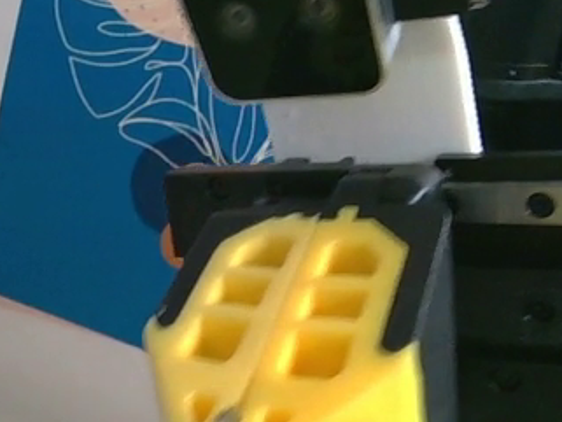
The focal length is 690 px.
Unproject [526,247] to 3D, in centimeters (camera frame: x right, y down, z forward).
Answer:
(5.5, 0.8, 16.3)

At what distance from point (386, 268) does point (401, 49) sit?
0.174 ft

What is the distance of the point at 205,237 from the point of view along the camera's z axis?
15.0 cm

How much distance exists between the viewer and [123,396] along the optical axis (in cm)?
74.7

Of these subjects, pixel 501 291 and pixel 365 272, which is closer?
pixel 365 272

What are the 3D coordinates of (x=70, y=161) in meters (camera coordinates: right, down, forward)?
(-0.213, -0.050, 0.682)

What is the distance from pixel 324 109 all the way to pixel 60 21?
55.0 centimetres

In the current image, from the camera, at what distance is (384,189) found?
0.489ft

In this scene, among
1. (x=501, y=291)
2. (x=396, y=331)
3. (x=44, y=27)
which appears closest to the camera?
(x=396, y=331)

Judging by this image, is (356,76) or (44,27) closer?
(356,76)

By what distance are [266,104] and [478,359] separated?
0.079 metres

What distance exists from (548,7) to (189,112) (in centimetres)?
47.9

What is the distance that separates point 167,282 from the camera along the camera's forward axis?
0.707m

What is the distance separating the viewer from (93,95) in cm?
66.2

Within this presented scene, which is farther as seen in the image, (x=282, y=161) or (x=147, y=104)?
(x=147, y=104)

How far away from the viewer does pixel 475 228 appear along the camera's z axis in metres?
0.165

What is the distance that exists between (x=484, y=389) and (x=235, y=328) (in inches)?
2.75

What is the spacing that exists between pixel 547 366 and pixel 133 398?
651 mm

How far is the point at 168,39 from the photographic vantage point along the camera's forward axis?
64.3 centimetres

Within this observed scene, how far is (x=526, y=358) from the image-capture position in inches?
6.36

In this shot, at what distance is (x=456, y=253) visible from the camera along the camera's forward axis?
16.8 cm

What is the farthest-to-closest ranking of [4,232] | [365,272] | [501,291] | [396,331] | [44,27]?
[4,232] > [44,27] > [501,291] > [365,272] > [396,331]

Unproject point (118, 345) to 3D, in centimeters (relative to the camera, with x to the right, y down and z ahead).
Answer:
(-17.7, 14.6, 73.1)
